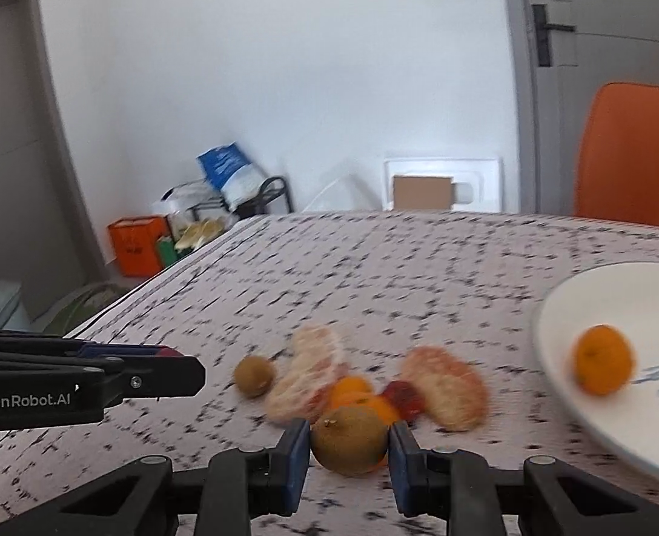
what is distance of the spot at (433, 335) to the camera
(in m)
roughly 0.30 metres
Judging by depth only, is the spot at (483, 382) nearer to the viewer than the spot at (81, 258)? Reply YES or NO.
YES
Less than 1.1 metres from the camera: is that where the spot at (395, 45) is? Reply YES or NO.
NO
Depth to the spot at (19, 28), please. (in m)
roughly 1.90 metres
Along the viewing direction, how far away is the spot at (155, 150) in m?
roughly 2.31 metres
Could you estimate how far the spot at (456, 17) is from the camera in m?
roughly 1.43 metres
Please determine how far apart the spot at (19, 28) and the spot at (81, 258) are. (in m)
roughly 1.54 metres
